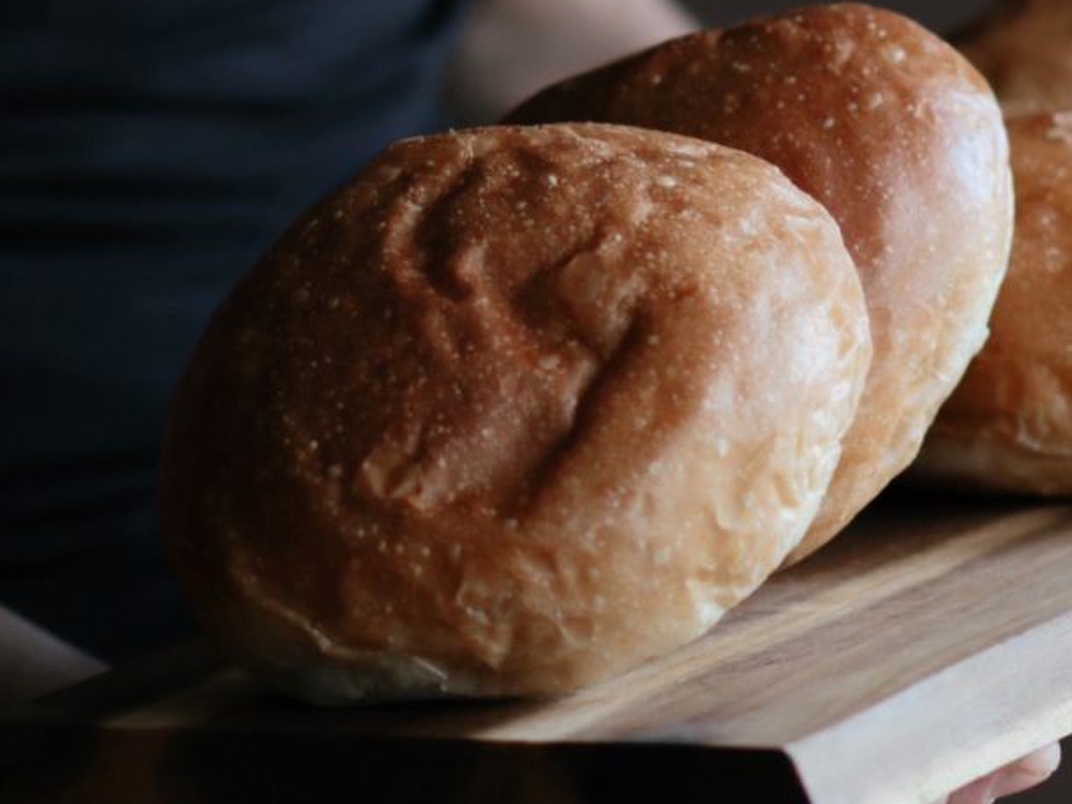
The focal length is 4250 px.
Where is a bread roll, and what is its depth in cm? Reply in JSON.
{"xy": [508, 416], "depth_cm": 85.6}
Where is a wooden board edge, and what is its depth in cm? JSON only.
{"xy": [390, 787], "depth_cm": 83.8}
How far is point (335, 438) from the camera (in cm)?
85.7
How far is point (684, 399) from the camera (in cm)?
85.5
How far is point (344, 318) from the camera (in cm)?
87.4
